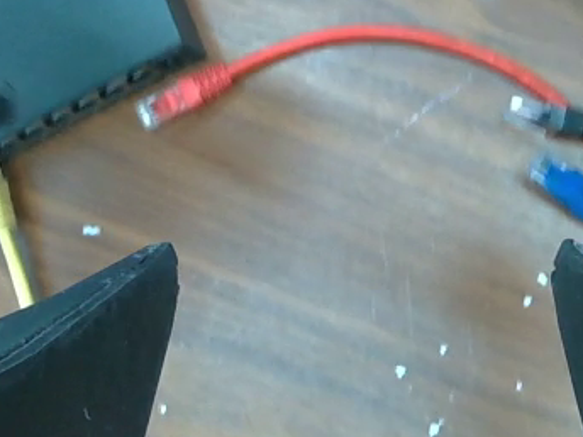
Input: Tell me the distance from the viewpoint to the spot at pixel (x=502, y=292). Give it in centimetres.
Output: 25.8 cm
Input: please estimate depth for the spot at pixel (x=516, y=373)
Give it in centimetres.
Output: 25.5 cm
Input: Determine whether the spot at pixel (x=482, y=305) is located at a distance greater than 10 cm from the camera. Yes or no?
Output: Yes
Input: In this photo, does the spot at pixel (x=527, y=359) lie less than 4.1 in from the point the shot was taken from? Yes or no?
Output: No
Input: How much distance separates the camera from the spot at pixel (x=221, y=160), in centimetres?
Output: 29.7 cm
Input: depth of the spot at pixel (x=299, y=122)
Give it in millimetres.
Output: 286 mm
